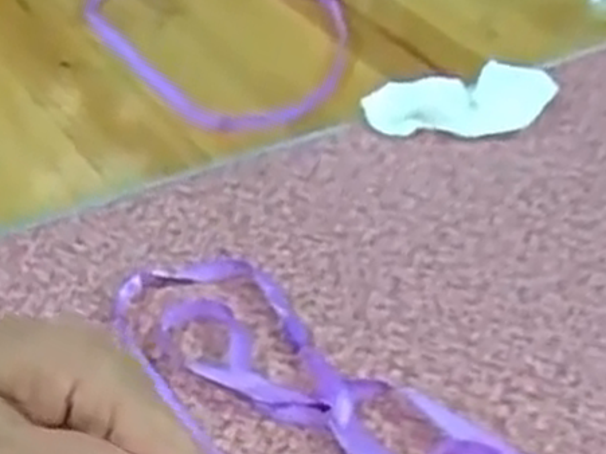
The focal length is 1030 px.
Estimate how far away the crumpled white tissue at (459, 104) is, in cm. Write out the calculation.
Opposite edges: (366, 123), (557, 86)
Physical span ≈ 10.6 cm
Span in the image = √((557 - 366)² + (123 - 86)²) = 195 px
Depth = focal length · physical span / span in the image = 1030 · 10.6 / 195 = 56.0 cm
